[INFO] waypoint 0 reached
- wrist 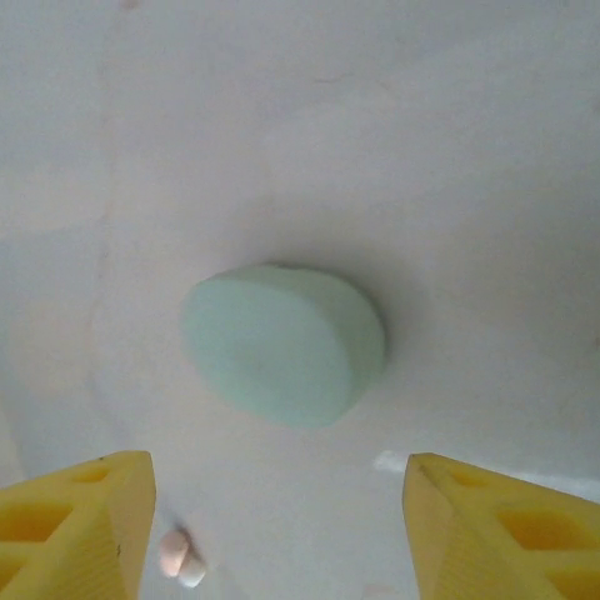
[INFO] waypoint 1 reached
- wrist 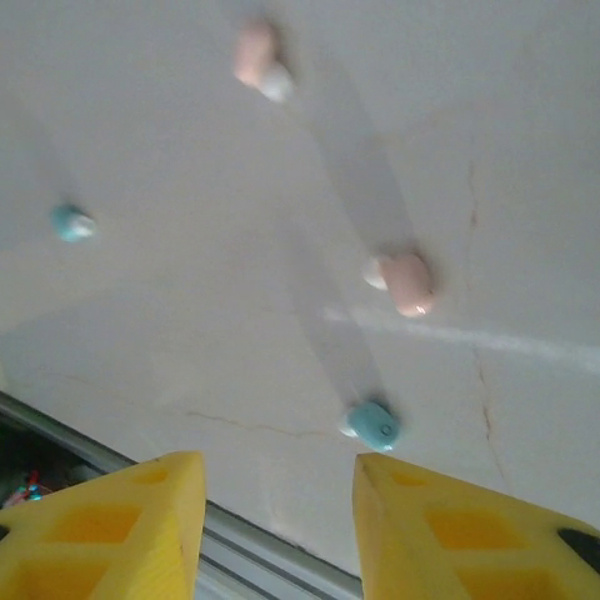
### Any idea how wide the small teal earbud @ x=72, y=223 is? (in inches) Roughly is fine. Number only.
1

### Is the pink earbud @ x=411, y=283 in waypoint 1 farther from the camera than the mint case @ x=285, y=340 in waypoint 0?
Yes.

